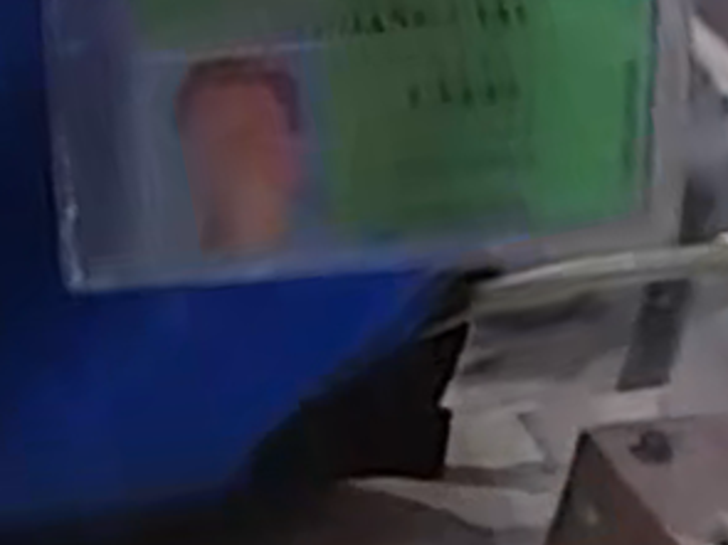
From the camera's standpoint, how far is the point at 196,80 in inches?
11.45

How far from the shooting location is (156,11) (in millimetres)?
286

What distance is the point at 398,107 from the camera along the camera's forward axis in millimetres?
298

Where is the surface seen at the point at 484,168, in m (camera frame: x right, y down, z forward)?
(0.019, -0.017, 0.302)

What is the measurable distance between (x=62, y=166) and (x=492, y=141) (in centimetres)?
6.9

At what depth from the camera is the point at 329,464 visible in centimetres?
64.6

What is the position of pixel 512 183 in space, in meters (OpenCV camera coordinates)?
(0.023, -0.014, 0.303)

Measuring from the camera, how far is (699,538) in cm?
51.6

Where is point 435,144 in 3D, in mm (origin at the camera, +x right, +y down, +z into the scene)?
(11, -21, 301)

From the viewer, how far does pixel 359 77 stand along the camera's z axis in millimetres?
295

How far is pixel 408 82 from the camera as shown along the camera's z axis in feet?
0.972

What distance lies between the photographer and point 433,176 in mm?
303

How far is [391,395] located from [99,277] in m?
0.363

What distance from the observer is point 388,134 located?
299mm
